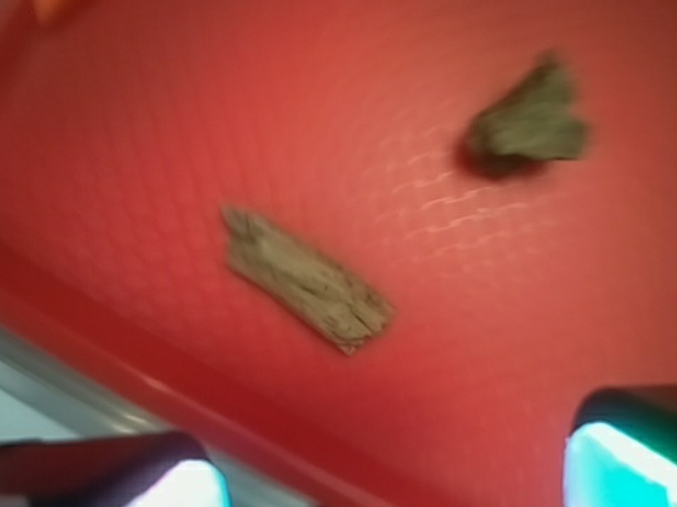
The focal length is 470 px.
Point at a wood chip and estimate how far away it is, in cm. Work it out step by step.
Pixel: (304, 279)
Endpoints: (225, 222), (378, 334)
Apparent size = sqrt((378 - 225)**2 + (334 - 222)**2) = 190 px
True size ~ 7.4 cm
Distance from the camera = focal length * true size / apparent size = 470 * 7.4 / 190 = 18.3 cm
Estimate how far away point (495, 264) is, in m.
0.193
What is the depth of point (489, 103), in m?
0.192
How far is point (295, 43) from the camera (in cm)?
18.5
